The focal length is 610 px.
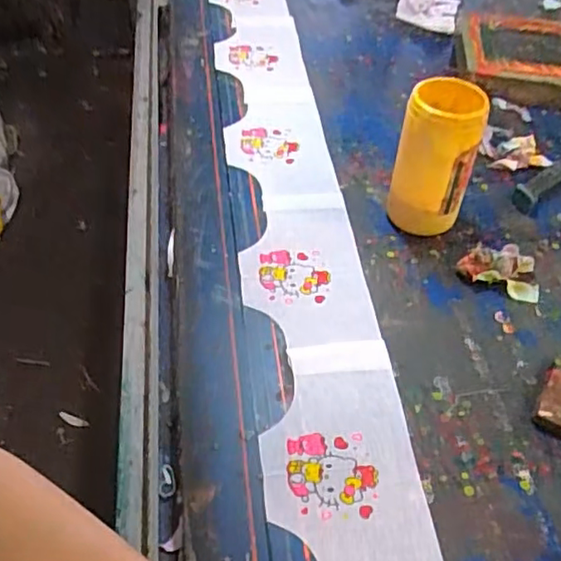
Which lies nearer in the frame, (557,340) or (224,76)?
(557,340)

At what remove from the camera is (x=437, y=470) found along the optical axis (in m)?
0.568

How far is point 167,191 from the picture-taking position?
921mm

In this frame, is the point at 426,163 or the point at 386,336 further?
the point at 426,163

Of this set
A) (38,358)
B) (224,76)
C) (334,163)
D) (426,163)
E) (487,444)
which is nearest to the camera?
(487,444)

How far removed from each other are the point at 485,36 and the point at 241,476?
0.931m

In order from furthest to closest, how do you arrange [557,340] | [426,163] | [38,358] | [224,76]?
[38,358] → [224,76] → [426,163] → [557,340]

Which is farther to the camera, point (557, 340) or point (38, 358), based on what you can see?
point (38, 358)

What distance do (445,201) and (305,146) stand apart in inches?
10.10

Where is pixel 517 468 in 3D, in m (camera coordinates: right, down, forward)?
(0.236, 0.186, 0.577)

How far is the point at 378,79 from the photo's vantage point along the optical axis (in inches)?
45.30

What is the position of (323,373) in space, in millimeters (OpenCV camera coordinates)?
(46, 101, 654)

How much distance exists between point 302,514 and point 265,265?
13.29 inches

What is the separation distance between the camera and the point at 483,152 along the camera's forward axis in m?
0.949

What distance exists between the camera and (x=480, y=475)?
0.570 meters

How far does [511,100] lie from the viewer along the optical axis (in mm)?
1072

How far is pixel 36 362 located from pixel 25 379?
0.059 metres

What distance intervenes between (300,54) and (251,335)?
0.640m

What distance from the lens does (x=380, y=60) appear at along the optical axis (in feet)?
3.885

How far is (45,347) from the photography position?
1.853 m

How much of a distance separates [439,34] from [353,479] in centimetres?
99.7

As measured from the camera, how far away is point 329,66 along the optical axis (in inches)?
46.17

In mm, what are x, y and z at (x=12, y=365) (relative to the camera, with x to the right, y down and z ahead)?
(-758, 248, 1750)
